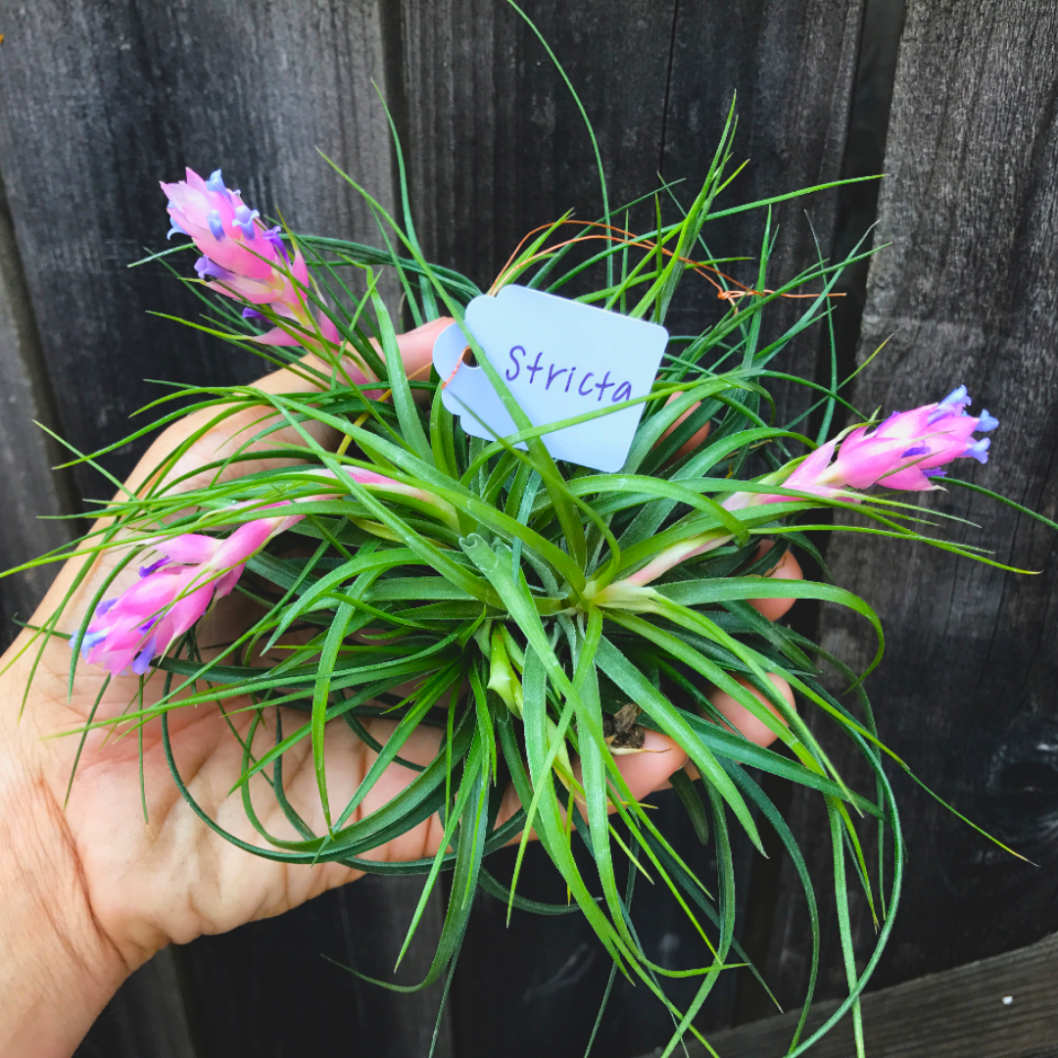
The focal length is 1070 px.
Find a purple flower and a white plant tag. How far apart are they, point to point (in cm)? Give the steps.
Purple flower: pixel (204, 581), depth ≈ 20.7 cm
White plant tag: pixel (553, 372), depth ≈ 22.4 cm
Gap in the image plane ≈ 8.0 cm
Depth gap = 22.4 − 20.7 = 1.7 cm
Total distance = √(gap in the image plane² + depth gap²) = √(8.0² + 1.7²) = 8.2 cm
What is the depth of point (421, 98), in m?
0.296
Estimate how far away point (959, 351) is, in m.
0.309
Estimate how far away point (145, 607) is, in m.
0.210
